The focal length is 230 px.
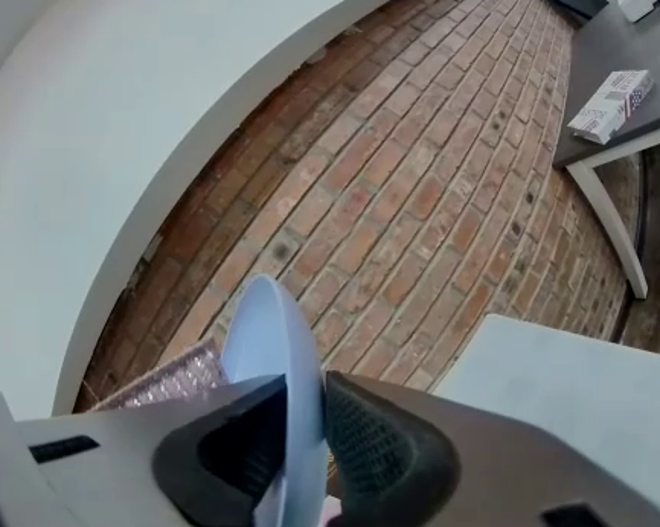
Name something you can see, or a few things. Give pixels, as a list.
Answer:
- plate (270,367)

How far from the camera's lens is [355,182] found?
0.465 metres

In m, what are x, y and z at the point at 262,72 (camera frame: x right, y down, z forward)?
(-0.120, -0.359, 0.346)

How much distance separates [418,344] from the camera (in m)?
0.469

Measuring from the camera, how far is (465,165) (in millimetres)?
487

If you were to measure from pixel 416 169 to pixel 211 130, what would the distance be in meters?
0.425

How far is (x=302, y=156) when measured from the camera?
45.7 cm

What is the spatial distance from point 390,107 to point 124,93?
22.91 inches

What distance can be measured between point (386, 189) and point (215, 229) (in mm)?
366

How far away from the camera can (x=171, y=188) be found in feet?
1.161

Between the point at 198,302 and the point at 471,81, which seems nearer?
the point at 198,302

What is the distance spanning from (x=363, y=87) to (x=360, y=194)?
10.93 inches

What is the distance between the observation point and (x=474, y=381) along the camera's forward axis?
388mm

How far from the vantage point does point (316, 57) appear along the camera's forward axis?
0.462 metres

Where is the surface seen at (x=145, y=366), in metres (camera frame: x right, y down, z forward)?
(-0.426, 0.246, 0.422)

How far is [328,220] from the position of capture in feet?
1.507

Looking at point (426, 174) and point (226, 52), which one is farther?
point (426, 174)
